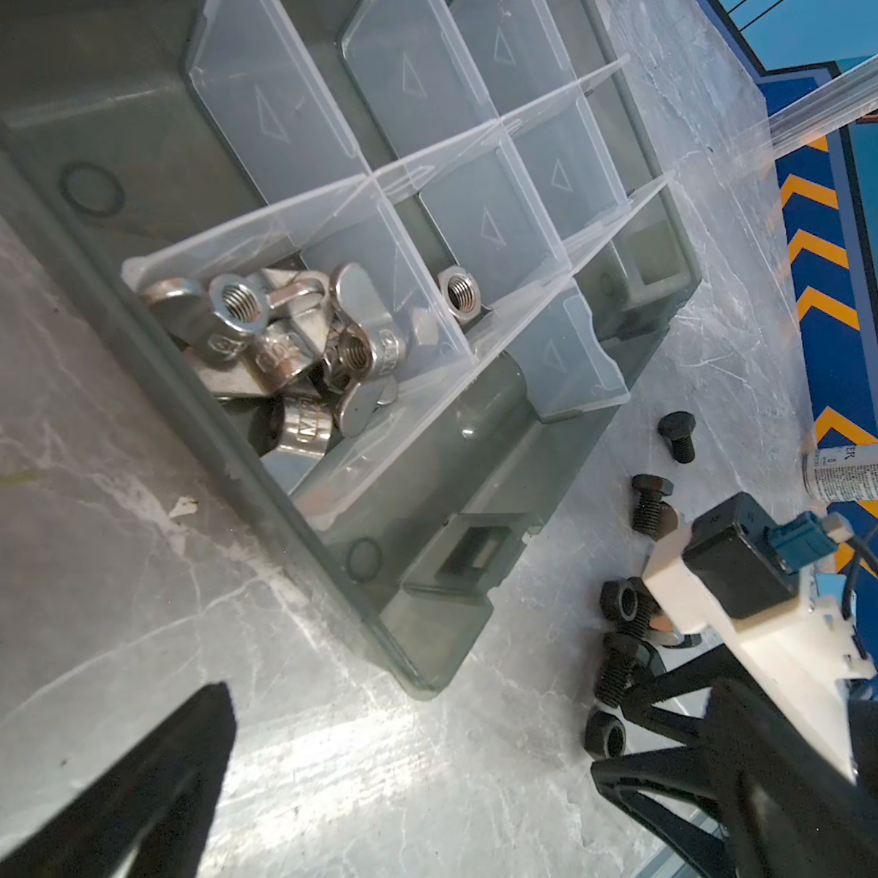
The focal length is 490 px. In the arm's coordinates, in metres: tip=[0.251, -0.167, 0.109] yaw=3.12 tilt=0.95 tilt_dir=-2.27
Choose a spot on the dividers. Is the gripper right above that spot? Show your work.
Dividers: pixel (274, 114)
Spot straight below the gripper: (272, 645)
Error right in the image ~ -0.026 m
Error up in the image ~ 0.154 m
Image right, in the arm's axes = (cos(yaw), sin(yaw)) = (cos(3.12), sin(3.12)) = (-1.000, 0.022)
Image up, in the arm's axes = (-sin(yaw), cos(yaw)) = (-0.022, -1.000)
Move = error right * image right + error up * image up = -0.026 * (-1.000, 0.022) + 0.154 * (-0.022, -1.000) = (0.023, -0.155) m
New position = tip + move = (0.251, -0.167) + (0.023, -0.155) = (0.274, -0.322) m
Length of the move = sqrt(0.023**2 + (-0.155)**2) = 0.157 m
Lined up (within 0.02 m)? 0.157 >= 0.02, so no
